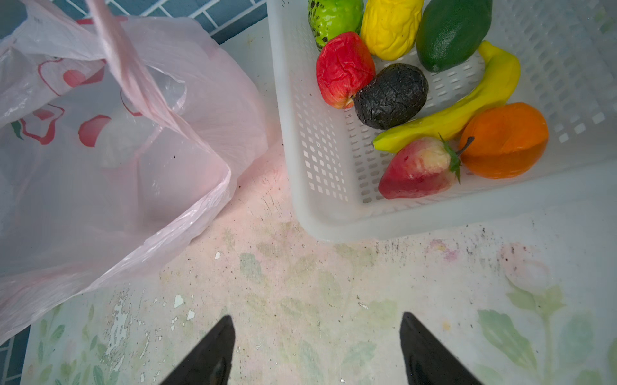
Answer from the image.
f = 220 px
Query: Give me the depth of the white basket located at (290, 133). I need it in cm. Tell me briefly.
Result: Its depth is about 20.5 cm.
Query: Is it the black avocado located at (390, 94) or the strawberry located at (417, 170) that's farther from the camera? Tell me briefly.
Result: Farther: the black avocado
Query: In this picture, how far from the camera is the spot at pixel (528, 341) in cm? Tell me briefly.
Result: Looks like 19.2 cm.
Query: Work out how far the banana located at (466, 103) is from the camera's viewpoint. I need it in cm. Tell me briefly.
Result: It's 21.8 cm away.
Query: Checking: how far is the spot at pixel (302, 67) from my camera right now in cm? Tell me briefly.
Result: I'd estimate 25.6 cm.
